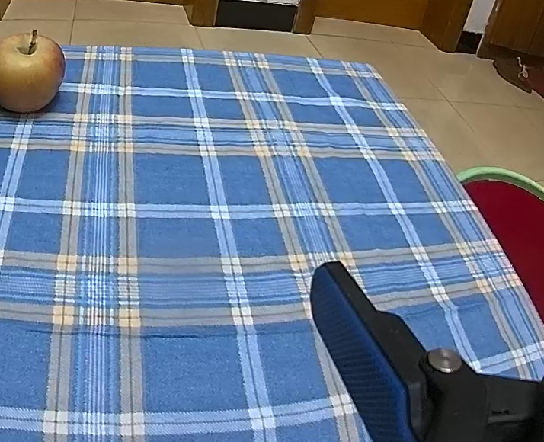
Taking depth into account, what's the distance between point (x=32, y=430) and the apple near (x=26, y=74)? A rough figure will do. Write numbers in words. two hundred sixty-seven millimetres
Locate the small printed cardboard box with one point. no small printed cardboard box in this image
Give the pixel coordinates of a desk. (x=158, y=215)
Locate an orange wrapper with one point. can't see any orange wrapper
Not the pixel distance, the real one: how far is point (x=213, y=379) from point (x=149, y=49)? A rough figure will do. Write numbers in words. three hundred sixty-four millimetres
Work out how far point (x=373, y=94) is from the camera's viewpoint. A rough figure will do. Write numbers in words. five hundred fifteen millimetres
